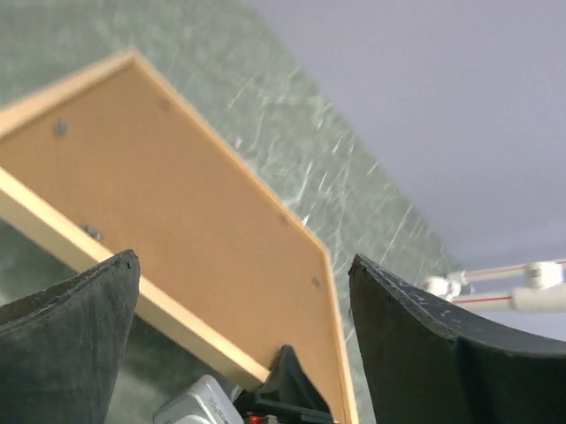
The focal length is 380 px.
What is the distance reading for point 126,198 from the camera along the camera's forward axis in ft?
1.080

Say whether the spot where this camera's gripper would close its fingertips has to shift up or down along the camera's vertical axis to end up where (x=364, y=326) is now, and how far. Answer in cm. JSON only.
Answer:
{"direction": "down", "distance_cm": 2.0}

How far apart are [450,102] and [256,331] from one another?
23.26 inches

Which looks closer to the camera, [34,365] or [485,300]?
[34,365]

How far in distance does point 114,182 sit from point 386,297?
0.937 ft

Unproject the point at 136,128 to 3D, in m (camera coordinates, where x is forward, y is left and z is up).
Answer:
(0.388, 0.153, 0.087)

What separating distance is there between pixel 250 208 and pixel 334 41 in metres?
0.406

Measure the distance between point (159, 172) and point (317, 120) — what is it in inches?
17.83

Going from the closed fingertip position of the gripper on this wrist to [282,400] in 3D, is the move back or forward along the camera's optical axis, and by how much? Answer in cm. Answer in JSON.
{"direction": "forward", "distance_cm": 14.4}

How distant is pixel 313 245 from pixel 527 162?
48.6 cm

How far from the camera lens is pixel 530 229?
89.7 cm

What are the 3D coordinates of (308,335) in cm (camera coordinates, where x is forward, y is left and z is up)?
(45.9, -2.9, -14.8)

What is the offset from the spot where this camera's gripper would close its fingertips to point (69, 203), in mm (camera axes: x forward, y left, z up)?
(127, 145, 25)

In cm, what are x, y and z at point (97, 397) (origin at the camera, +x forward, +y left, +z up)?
(10.7, 5.4, -5.4)

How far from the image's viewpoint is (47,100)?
0.300 m

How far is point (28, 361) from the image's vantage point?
0.074 m

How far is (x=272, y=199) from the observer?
56.6 cm

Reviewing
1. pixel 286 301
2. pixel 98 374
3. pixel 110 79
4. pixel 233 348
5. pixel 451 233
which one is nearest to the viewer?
pixel 98 374

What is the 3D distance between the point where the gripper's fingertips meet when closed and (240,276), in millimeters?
269

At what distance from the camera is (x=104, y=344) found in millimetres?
112

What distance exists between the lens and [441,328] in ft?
0.262

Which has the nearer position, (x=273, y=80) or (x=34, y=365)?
(x=34, y=365)

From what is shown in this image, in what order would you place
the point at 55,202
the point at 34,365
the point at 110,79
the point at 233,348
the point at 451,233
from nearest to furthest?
1. the point at 34,365
2. the point at 55,202
3. the point at 233,348
4. the point at 110,79
5. the point at 451,233

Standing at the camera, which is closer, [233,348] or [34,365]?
[34,365]

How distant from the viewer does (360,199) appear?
0.807 m

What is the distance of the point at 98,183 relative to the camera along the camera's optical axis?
31.1cm

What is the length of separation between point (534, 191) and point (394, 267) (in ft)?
1.069
